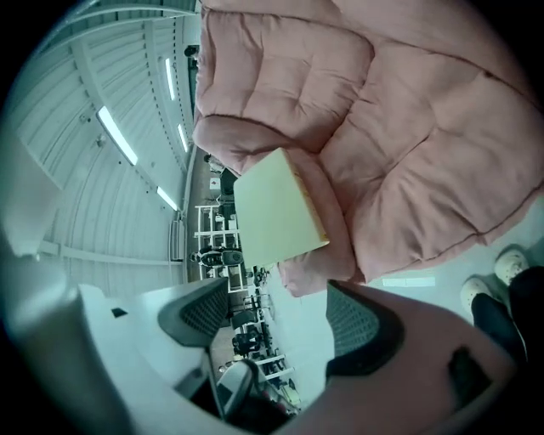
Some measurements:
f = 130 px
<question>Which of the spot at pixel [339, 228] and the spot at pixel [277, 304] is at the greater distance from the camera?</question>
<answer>The spot at pixel [277, 304]</answer>
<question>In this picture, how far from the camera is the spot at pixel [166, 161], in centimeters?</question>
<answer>324 centimetres</answer>
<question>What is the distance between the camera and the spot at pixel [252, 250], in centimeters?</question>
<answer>25 centimetres</answer>
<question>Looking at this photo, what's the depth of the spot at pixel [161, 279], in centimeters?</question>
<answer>264 centimetres</answer>
